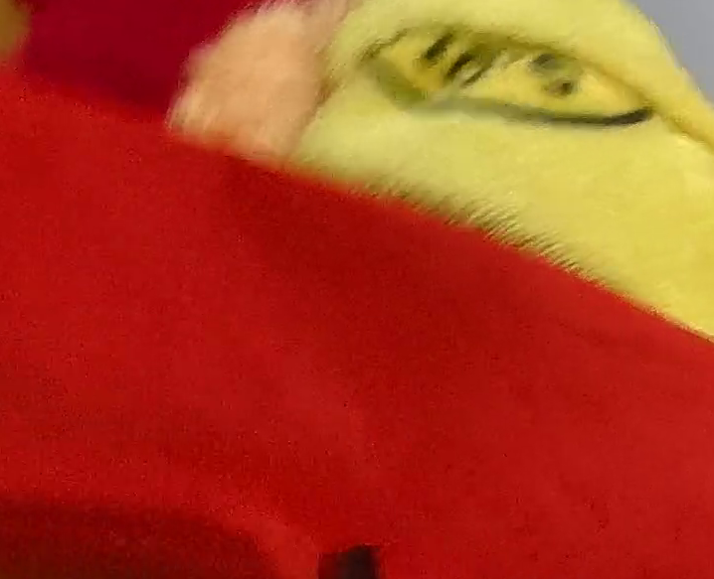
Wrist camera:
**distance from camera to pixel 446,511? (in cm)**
10.3 centimeters

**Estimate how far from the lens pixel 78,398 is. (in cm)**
8.7 centimeters

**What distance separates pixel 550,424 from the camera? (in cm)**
10.8 centimeters

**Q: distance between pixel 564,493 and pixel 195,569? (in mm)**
68 millimeters

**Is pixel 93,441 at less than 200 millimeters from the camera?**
yes

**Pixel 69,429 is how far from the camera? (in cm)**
8.6 centimeters

